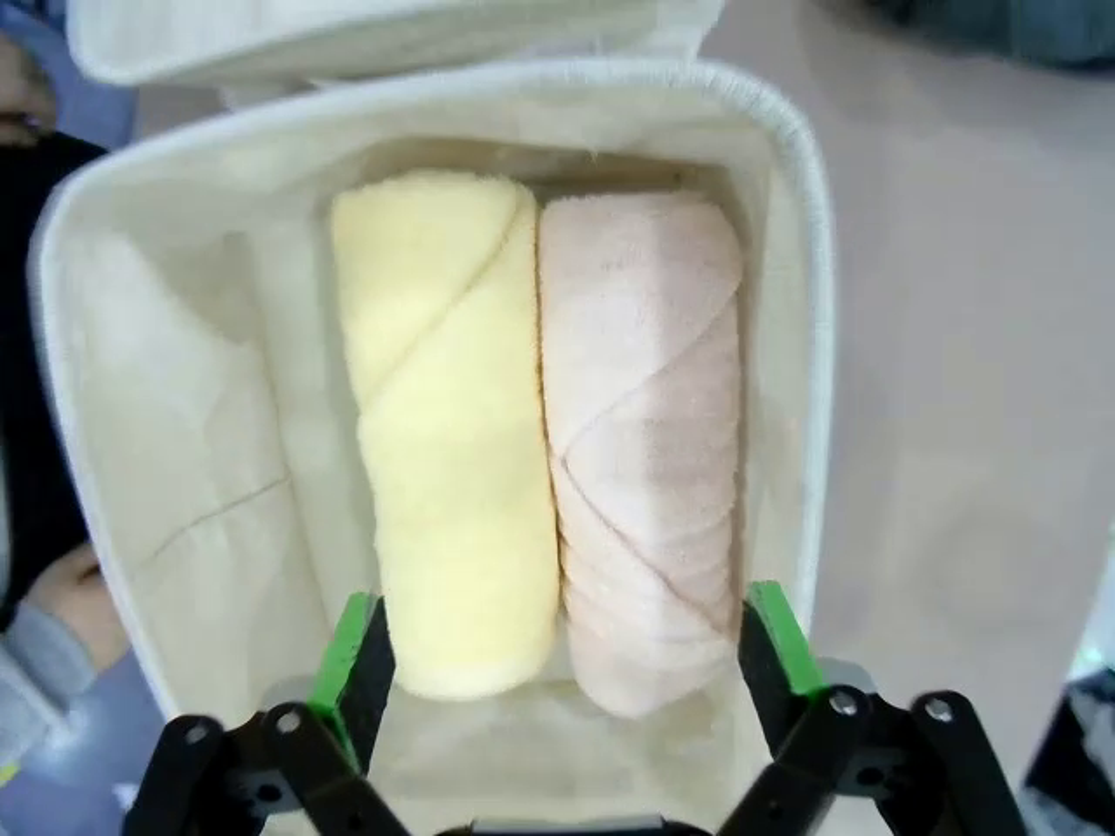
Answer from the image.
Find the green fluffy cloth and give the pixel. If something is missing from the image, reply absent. absent
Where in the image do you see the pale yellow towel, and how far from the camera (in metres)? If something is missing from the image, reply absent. (450, 490), 0.23m
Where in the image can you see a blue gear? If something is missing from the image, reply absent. absent
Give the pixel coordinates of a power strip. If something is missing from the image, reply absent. absent
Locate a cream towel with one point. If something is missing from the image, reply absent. (643, 472)
